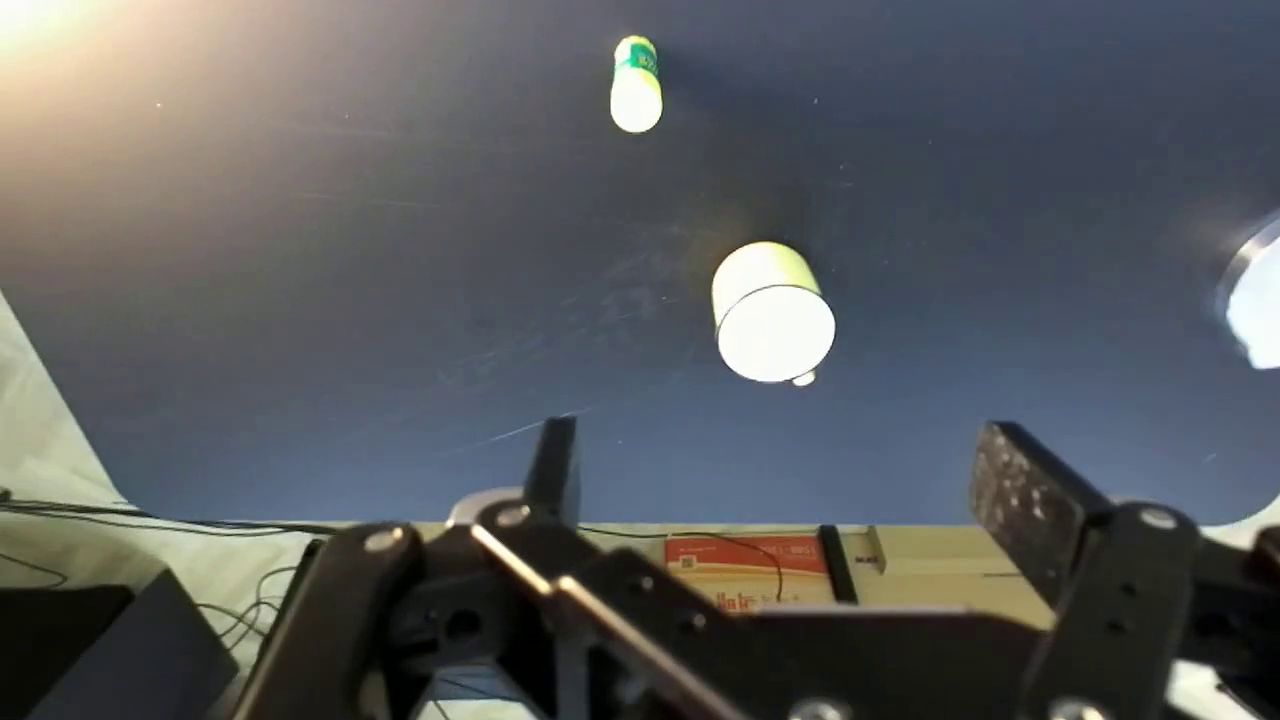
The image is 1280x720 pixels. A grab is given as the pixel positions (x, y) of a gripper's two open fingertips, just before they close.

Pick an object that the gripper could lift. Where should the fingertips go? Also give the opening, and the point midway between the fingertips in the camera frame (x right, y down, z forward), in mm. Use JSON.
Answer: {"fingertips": [[597, 93], [674, 91]], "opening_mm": 51, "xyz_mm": [-5, -177, 478]}

